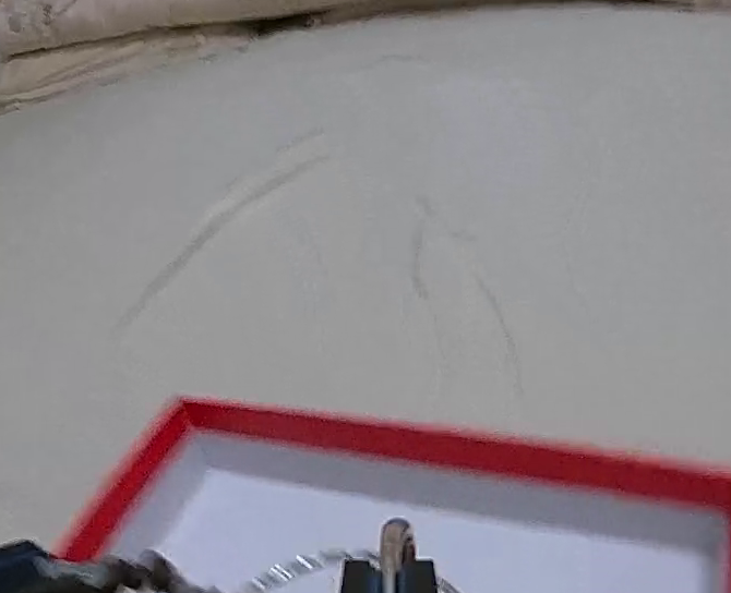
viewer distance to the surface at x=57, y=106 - 45.4 in
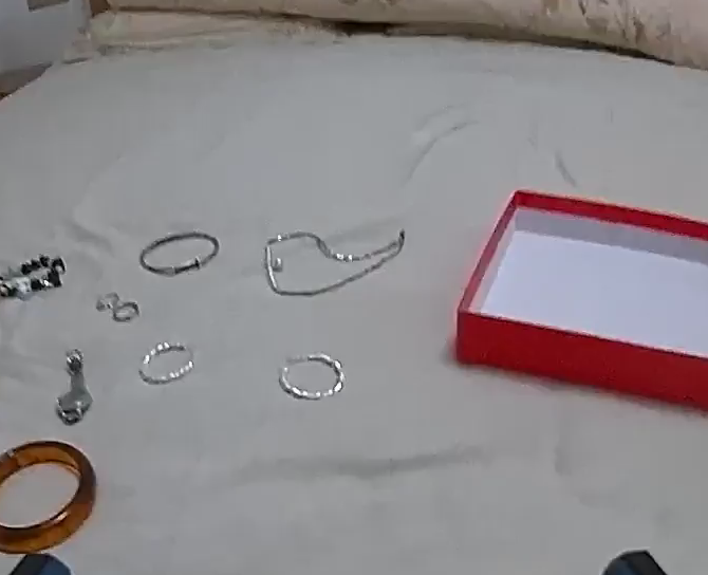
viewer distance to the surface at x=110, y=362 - 16.6 in
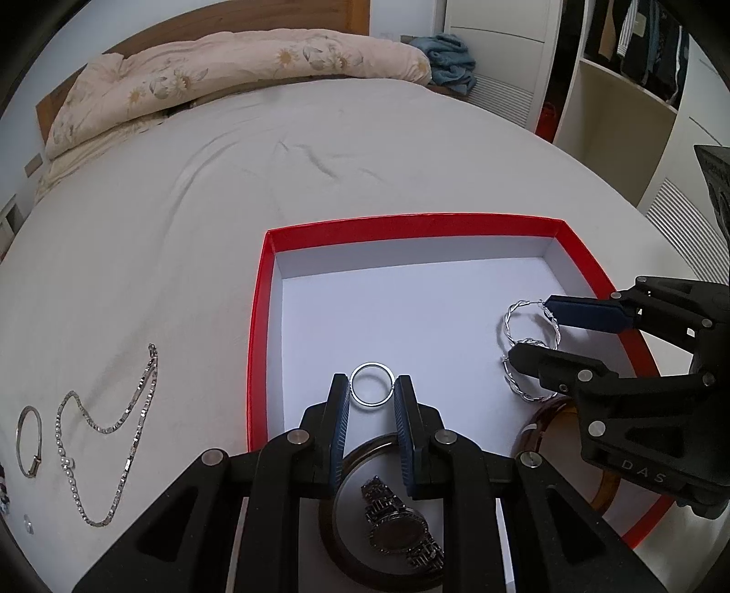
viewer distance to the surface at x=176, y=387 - 5.0 in
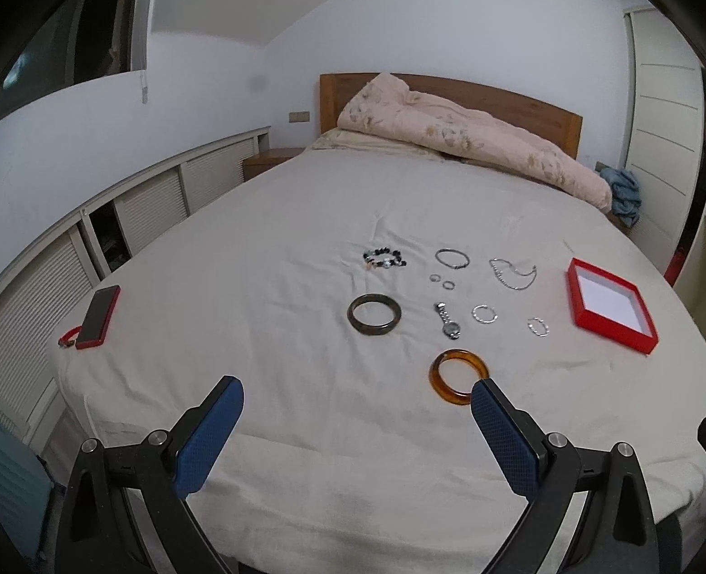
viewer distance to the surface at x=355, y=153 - 53.8 in
